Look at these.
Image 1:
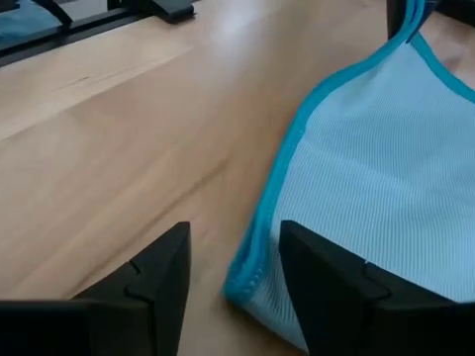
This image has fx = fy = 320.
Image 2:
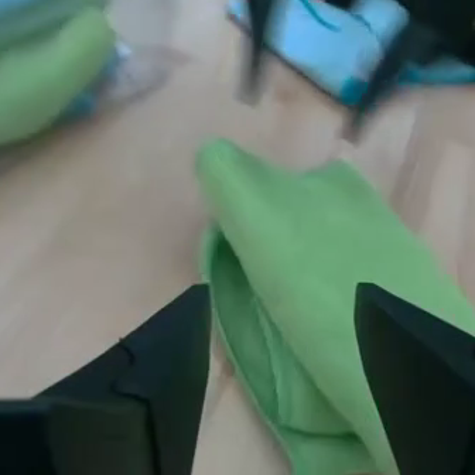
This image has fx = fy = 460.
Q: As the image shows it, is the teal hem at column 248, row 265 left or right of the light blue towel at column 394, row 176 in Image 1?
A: left
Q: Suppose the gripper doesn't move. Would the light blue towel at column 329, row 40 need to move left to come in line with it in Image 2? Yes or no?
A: yes
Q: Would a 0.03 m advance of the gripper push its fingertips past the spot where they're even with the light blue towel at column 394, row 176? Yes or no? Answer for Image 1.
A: no
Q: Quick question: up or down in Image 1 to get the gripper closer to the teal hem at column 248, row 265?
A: down
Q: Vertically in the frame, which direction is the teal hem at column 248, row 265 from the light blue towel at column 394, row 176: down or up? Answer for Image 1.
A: down
